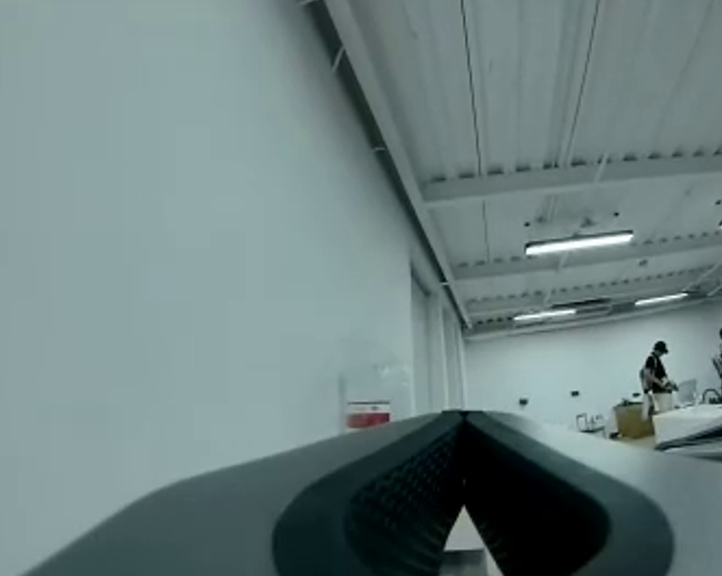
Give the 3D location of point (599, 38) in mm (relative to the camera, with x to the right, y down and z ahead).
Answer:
(1235, -1410, 1198)

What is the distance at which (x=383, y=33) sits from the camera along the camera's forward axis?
1.465 meters

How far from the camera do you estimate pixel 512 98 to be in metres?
1.729

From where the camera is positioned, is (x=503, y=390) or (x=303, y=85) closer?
(x=303, y=85)

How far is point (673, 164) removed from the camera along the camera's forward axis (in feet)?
5.954

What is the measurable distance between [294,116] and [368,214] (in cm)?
80.9

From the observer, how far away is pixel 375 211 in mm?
2043

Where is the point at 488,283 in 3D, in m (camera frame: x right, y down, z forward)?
(1.690, -0.043, 4.193)

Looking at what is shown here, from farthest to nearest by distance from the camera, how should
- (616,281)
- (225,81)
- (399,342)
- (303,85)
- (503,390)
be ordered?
1. (503,390)
2. (616,281)
3. (399,342)
4. (303,85)
5. (225,81)

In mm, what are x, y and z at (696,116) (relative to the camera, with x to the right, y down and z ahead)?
(2422, -1290, 1419)

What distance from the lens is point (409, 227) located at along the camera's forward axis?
116.09 inches

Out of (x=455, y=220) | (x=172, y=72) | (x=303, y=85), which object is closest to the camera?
(x=172, y=72)

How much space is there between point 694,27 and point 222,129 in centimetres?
244.8

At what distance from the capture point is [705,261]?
3.187 meters

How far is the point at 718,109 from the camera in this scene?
1.298 meters

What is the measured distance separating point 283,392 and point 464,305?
13.100ft

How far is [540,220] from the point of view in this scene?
2951 millimetres

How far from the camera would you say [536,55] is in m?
1.412

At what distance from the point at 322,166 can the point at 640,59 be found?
198.4 cm

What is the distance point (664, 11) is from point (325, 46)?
74.22 inches

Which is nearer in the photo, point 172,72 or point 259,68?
point 172,72

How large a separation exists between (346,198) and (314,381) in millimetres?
904

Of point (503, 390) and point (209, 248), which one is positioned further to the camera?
point (503, 390)
